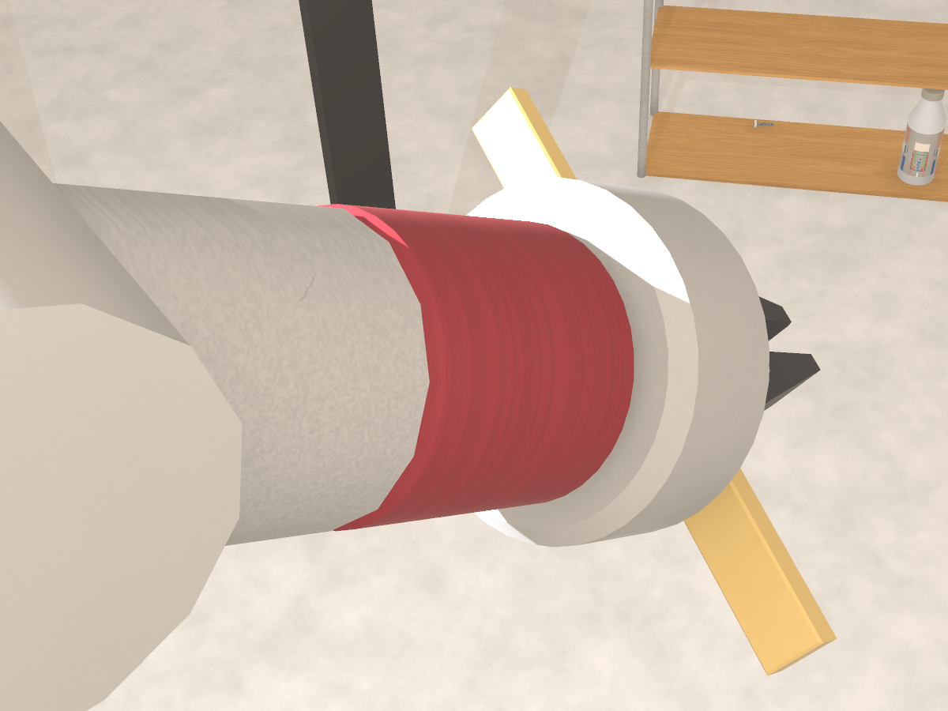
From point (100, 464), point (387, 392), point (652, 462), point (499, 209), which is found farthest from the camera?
point (499, 209)

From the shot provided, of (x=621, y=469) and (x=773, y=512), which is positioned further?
(x=773, y=512)

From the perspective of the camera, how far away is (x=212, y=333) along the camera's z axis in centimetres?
17.1

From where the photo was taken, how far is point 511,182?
0.963 ft

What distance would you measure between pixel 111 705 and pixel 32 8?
1.485 meters

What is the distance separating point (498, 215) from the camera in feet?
0.842

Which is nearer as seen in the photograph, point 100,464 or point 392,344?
point 100,464

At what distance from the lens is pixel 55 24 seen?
97.62 inches

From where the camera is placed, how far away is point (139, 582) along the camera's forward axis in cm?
15.9

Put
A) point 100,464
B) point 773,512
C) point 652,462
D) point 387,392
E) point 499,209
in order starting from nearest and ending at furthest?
point 100,464
point 387,392
point 652,462
point 499,209
point 773,512

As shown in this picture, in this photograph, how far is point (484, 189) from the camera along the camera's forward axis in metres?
2.087

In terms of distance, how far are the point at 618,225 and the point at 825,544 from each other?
1427mm

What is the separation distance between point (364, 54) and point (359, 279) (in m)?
1.082

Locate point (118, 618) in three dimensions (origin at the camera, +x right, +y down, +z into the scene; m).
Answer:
(-0.040, 0.030, 0.160)

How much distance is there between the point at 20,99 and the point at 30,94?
1.9 cm

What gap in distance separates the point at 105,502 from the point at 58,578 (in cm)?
1.0

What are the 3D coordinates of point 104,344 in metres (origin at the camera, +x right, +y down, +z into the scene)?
(-0.036, -0.001, 0.136)

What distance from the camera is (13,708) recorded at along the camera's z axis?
0.518 feet

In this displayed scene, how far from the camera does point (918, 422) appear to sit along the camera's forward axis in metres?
1.719

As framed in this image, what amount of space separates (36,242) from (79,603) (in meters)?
0.041

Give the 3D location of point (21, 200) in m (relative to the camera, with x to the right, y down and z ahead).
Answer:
(-0.048, -0.016, 0.149)

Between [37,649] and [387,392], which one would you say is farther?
[387,392]

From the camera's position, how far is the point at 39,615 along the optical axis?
0.152 meters
